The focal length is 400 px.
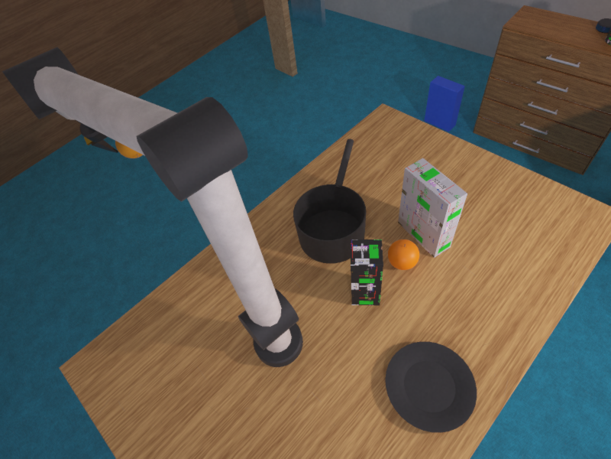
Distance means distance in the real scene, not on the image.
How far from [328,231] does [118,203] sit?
6.499ft

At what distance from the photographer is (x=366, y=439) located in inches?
34.26

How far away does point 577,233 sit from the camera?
3.658 ft

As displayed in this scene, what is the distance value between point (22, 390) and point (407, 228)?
2033 millimetres

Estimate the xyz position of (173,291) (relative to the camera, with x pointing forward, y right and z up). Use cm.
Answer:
(114.4, -37.3, -17.4)

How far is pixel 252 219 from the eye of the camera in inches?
49.93

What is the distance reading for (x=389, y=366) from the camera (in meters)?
0.940

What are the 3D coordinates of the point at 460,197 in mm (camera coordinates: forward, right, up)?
(947, 364, 74)

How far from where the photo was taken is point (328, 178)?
1339 millimetres

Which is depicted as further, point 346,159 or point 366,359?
point 346,159

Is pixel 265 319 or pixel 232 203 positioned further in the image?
pixel 265 319

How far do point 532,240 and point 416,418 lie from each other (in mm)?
592

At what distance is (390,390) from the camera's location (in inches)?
35.84

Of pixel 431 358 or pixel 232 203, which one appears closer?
pixel 232 203

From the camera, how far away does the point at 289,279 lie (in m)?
1.126

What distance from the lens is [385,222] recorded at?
3.964 feet

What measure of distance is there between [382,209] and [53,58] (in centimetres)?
89.2
